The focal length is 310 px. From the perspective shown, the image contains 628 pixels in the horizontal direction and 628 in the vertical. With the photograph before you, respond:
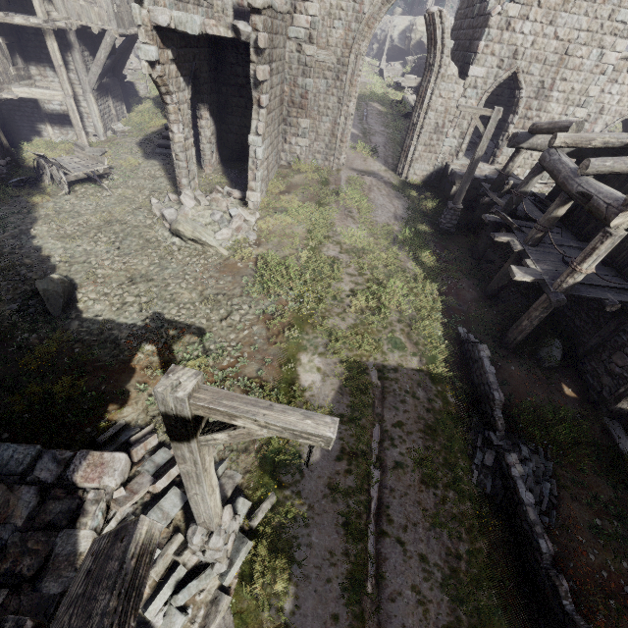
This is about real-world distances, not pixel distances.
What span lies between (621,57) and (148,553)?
23.6m

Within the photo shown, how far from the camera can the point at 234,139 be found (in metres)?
16.7

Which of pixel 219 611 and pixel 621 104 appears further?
pixel 621 104

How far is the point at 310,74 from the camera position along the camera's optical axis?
14.6 meters

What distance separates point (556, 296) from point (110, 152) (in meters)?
21.4

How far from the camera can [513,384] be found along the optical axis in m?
9.01

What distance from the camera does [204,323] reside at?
9.21m

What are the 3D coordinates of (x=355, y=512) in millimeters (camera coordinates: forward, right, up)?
(6242, 829, -3950)

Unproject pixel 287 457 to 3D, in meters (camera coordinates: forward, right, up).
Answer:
(6.83, -0.57, -3.13)

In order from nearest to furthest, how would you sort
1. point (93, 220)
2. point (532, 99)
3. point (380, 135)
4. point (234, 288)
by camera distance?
point (234, 288), point (93, 220), point (532, 99), point (380, 135)

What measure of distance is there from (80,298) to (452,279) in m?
12.6

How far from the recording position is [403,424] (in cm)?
765

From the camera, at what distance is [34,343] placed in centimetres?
820

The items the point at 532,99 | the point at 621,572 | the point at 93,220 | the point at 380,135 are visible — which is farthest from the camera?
the point at 380,135

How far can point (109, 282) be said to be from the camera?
10.0 metres

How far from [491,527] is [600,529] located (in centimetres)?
248

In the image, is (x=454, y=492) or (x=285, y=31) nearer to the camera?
(x=454, y=492)

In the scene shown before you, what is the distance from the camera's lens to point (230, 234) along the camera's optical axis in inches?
472

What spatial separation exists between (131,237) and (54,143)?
12.9 meters

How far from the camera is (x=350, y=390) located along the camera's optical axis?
813 cm

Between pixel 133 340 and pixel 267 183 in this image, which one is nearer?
pixel 133 340

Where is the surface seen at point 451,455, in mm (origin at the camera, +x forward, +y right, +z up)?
(7188, 3156, -3246)

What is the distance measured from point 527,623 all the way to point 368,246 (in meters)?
10.9
